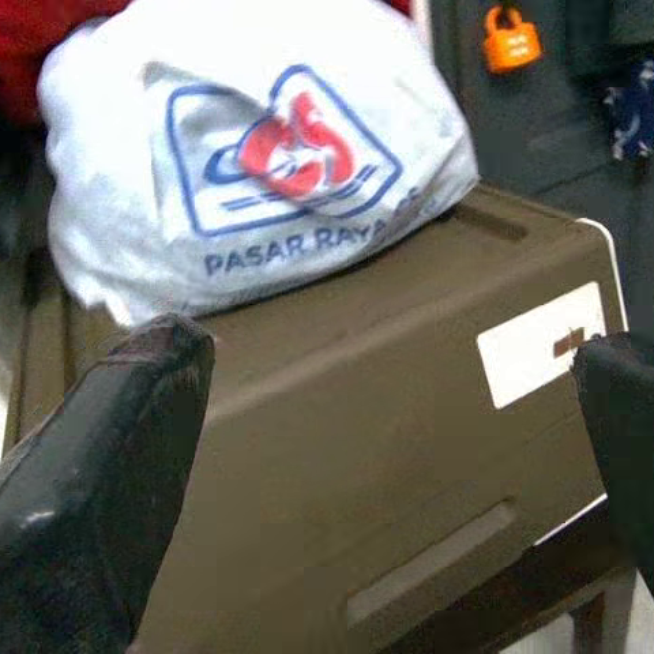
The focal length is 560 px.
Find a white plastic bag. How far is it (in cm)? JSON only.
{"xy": [243, 146], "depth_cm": 36.2}
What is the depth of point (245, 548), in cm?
30.3
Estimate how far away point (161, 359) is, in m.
0.075
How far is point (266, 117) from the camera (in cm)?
35.5
